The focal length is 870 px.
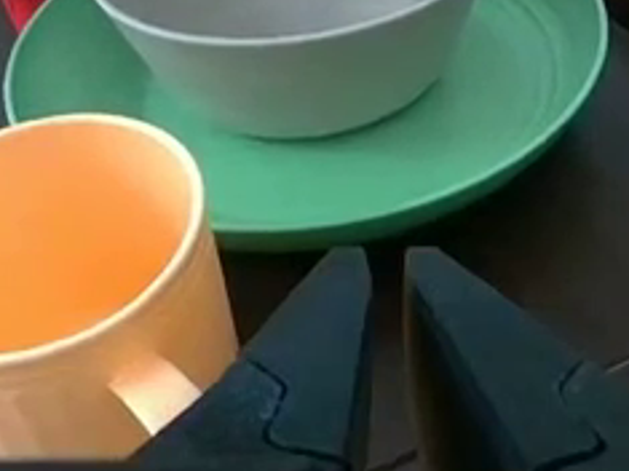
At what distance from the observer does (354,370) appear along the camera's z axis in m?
0.074

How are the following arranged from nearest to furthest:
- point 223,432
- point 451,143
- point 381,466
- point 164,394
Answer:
point 223,432, point 164,394, point 381,466, point 451,143

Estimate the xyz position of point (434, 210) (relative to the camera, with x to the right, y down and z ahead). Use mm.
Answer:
(42, -9, 301)

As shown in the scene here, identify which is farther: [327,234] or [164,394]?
[327,234]

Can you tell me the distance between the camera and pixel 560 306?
0.970 ft

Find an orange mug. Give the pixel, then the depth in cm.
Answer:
(33, 258), 26.1 cm

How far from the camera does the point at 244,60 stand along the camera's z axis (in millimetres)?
300

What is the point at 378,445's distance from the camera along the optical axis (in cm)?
27.0

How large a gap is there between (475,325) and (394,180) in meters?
0.256

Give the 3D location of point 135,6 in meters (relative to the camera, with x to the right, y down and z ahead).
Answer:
(-0.080, -0.102, 0.377)

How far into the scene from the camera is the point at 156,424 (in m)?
0.189

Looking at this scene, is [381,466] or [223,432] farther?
[381,466]

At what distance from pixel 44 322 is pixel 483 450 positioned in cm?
21.5

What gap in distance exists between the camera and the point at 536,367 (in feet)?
0.246

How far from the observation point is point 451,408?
0.291 feet

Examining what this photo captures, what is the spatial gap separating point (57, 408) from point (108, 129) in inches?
3.17

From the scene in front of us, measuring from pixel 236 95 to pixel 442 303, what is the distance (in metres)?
0.242

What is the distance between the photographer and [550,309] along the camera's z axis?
0.295 meters
